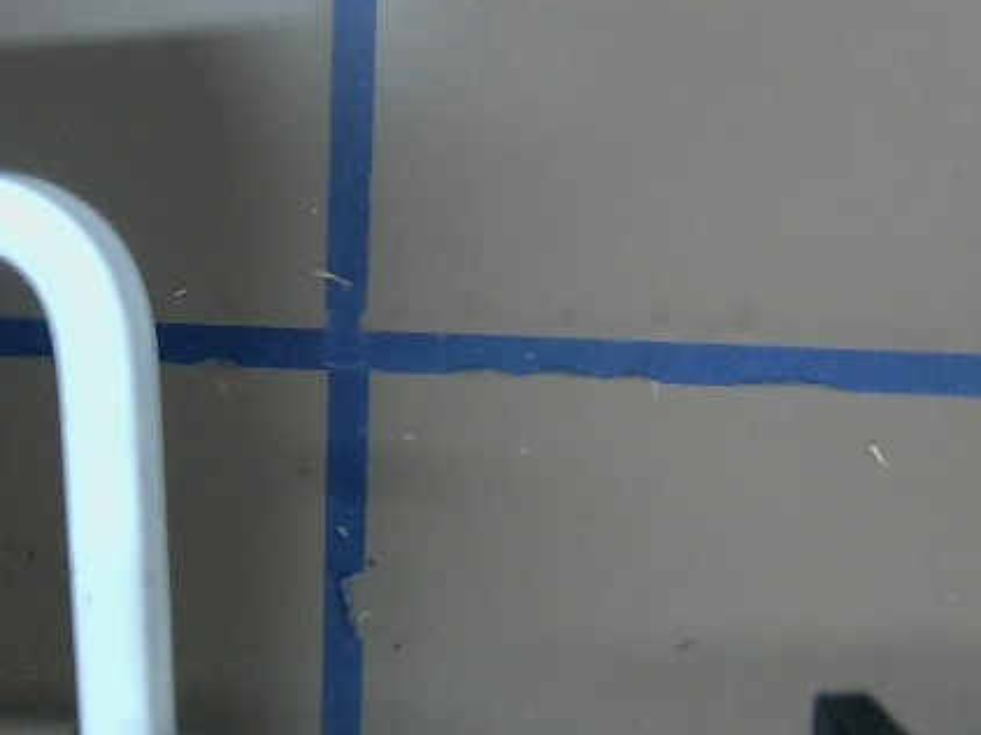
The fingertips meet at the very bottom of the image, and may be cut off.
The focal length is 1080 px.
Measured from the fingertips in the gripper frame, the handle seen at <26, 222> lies 51 mm to the left, 74 mm up and 37 mm back.
